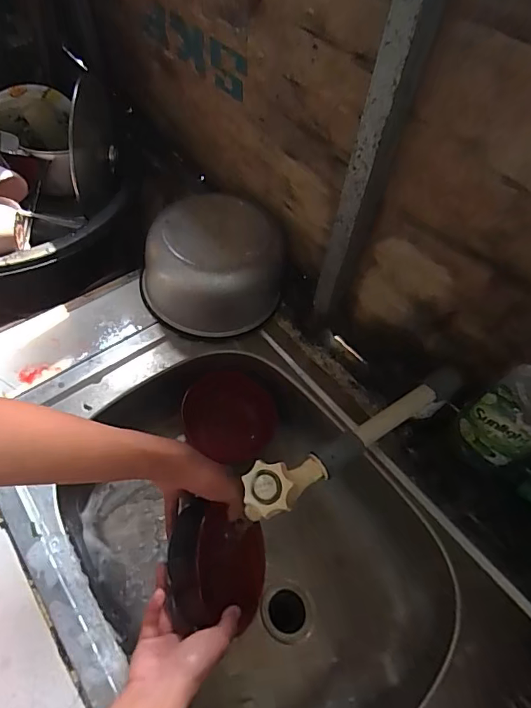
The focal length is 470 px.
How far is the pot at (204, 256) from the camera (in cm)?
73.4
